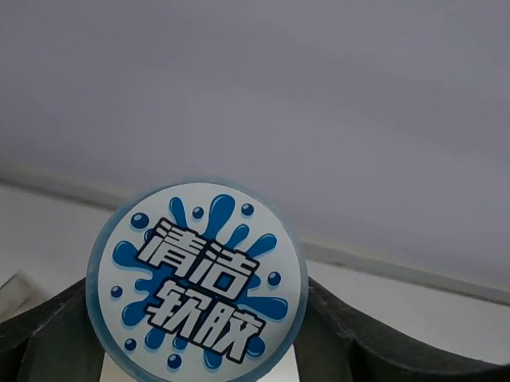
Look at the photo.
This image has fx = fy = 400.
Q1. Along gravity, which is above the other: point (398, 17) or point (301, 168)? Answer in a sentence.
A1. Point (398, 17) is higher.

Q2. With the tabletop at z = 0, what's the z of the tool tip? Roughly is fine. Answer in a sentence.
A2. I'd estimate 351 mm.

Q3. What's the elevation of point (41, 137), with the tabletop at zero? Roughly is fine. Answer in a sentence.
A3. Its height is 81 mm.

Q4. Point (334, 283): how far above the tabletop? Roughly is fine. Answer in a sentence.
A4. It's 0 mm up.

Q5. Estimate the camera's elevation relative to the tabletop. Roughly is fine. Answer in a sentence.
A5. It's 482 mm up.

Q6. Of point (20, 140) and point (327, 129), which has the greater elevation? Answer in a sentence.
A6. Point (327, 129) is higher.

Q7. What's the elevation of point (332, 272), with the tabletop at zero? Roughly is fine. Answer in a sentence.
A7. It's 0 mm up.

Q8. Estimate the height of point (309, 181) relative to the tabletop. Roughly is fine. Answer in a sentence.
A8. Its height is 129 mm.

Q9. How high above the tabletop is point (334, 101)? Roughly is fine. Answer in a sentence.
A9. It's 248 mm up.

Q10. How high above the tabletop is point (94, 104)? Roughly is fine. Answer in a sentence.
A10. Its height is 158 mm.

